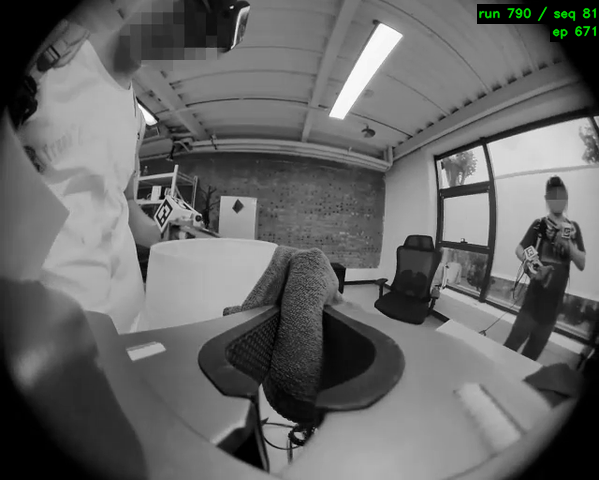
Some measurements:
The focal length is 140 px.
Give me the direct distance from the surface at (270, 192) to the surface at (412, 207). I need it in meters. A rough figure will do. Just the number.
2.6

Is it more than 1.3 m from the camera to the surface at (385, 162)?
yes

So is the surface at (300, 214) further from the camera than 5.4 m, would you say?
no

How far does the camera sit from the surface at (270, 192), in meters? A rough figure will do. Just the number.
2.5

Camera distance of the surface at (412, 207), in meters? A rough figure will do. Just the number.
2.1

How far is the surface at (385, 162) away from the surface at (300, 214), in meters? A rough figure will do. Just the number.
2.0

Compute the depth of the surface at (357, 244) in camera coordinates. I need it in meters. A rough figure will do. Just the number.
2.8

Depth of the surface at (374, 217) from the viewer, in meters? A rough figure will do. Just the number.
2.9

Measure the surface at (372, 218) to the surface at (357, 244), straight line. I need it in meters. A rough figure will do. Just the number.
0.6

